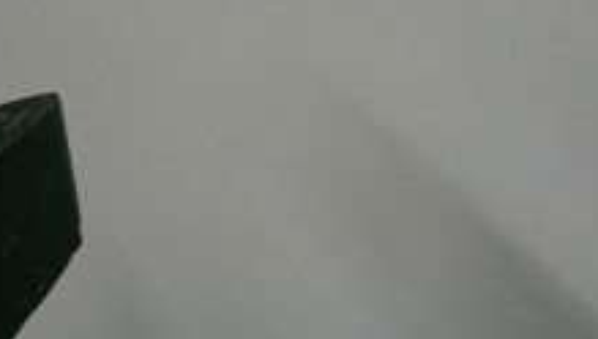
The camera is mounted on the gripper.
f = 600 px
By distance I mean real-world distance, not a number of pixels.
<question>For the log: distance between the spot at pixel (96,45) and the spot at pixel (577,334)? Answer in a sentence.</question>
<answer>Between the spot at pixel (96,45) and the spot at pixel (577,334), the distance is 19 centimeters.</answer>
<question>What depth would a depth sensor at the camera report for the spot at pixel (277,105)? Answer in a sentence.</question>
<answer>The camera depth at the spot at pixel (277,105) is 19 centimeters.</answer>
<question>Please tell me the depth of the spot at pixel (577,334) as seen from the camera. Answer in a sentence.</question>
<answer>Relative to the camera, the spot at pixel (577,334) sits at a depth of 13 centimeters.</answer>
<question>How far away does the spot at pixel (116,291) sit from the point where this was shot? Answer in a sentence.</question>
<answer>Relative to the camera, the spot at pixel (116,291) sits at a depth of 17 centimeters.</answer>
<question>What is the distance between the camera and the spot at pixel (66,15)? Answer in a sentence.</question>
<answer>The distance between the lens and the spot at pixel (66,15) is 24 centimeters.</answer>
